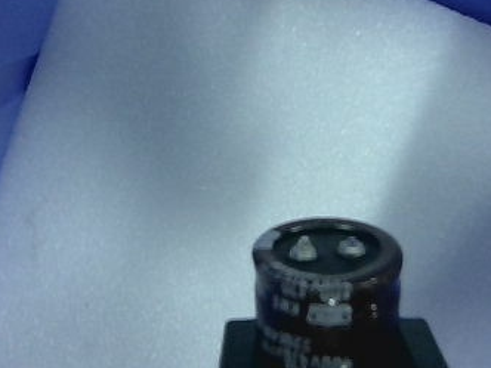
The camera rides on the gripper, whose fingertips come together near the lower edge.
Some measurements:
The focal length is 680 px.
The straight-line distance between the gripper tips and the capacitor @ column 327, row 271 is 3 centimeters.
